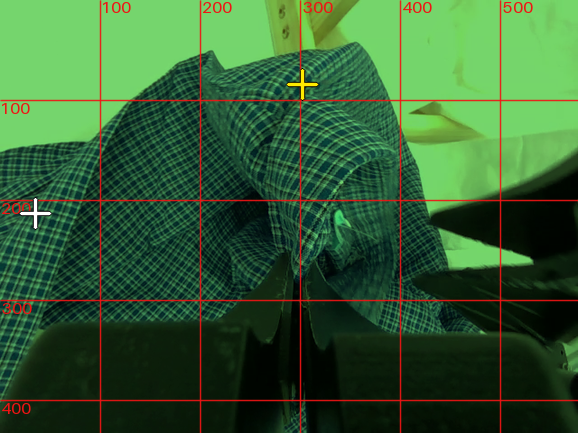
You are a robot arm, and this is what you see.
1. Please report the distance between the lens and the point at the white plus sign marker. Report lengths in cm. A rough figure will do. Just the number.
20
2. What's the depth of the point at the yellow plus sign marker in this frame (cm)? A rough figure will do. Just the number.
19
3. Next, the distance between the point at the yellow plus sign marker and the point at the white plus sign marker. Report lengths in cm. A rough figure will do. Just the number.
17
